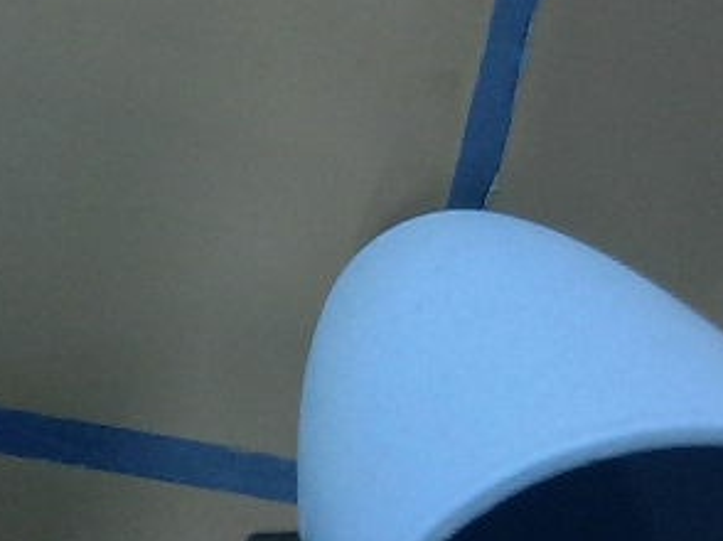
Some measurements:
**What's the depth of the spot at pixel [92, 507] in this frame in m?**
0.242 m

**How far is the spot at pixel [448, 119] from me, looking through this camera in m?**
0.245 m

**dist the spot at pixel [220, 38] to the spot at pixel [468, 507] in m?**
0.129 m

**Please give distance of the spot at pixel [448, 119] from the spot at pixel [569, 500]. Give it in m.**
0.082 m

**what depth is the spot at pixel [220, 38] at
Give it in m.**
0.232 m

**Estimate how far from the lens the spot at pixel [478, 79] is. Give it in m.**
0.245 m

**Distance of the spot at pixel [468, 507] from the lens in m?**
0.135 m

